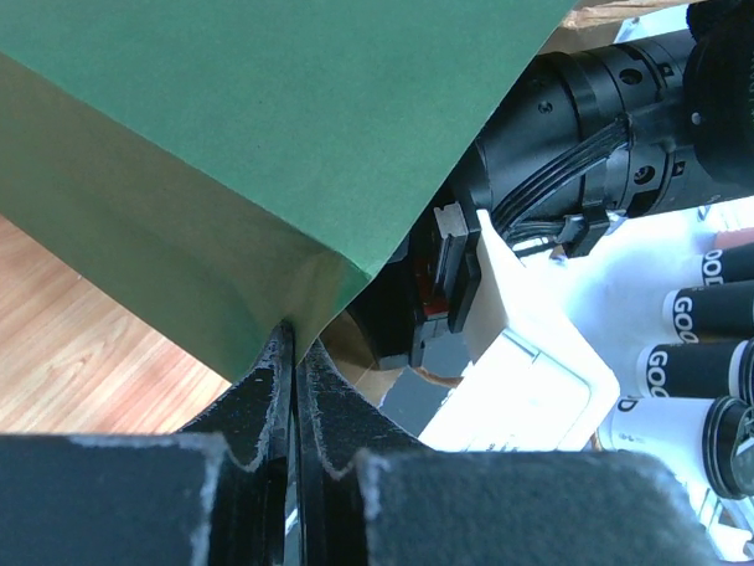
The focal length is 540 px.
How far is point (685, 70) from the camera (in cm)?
14.6
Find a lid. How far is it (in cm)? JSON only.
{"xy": [733, 436], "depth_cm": 45.4}
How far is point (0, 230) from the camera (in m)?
0.295
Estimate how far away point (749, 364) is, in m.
0.509
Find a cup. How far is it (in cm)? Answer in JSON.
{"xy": [701, 435], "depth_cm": 46.5}
